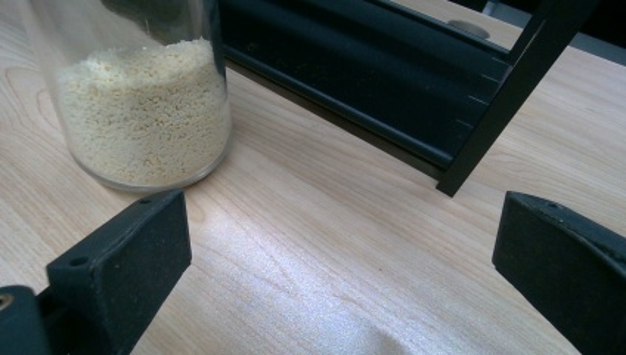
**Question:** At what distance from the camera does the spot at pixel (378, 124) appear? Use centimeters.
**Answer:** 17.8

